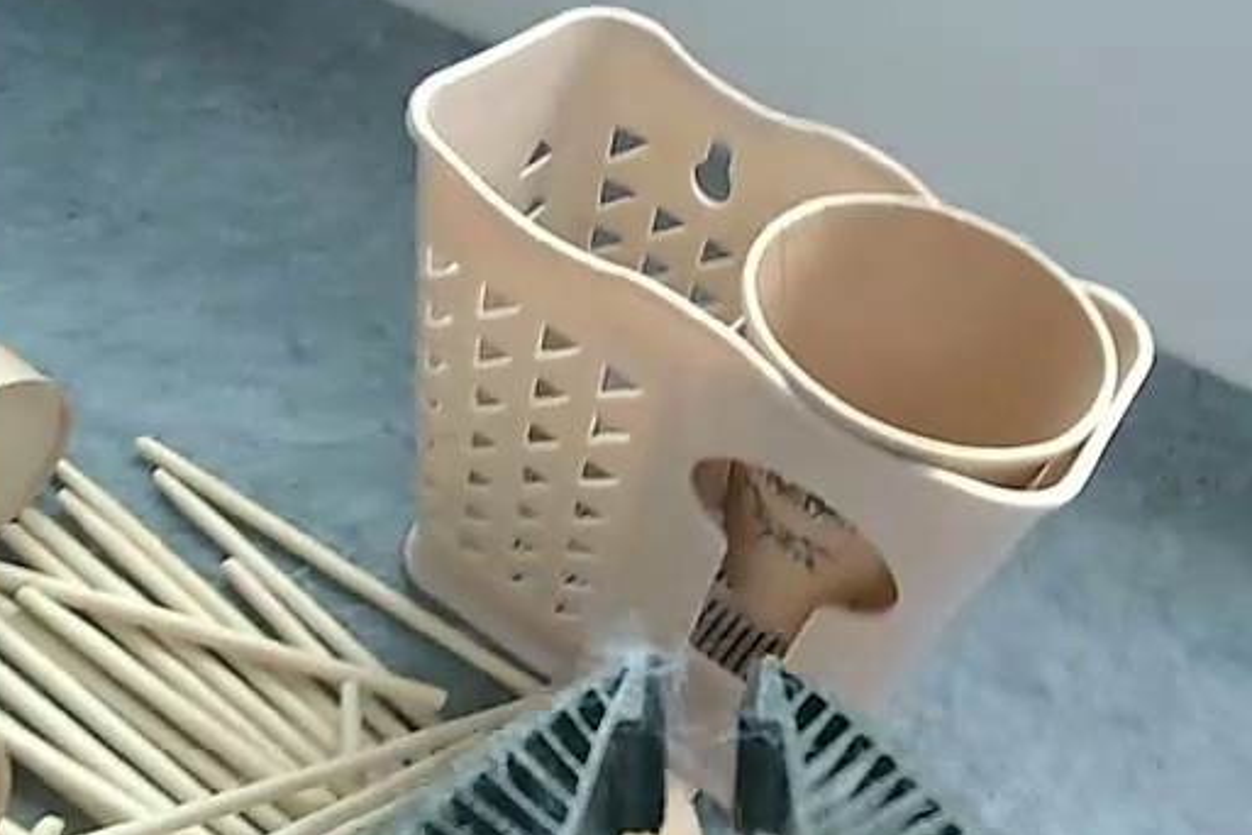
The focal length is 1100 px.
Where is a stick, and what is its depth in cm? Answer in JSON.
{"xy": [362, 584], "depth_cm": 32.0}
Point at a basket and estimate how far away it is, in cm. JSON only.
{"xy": [601, 181], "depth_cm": 28.5}
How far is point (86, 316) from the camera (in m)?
0.36
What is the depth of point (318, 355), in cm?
37.3
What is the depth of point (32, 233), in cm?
37.2
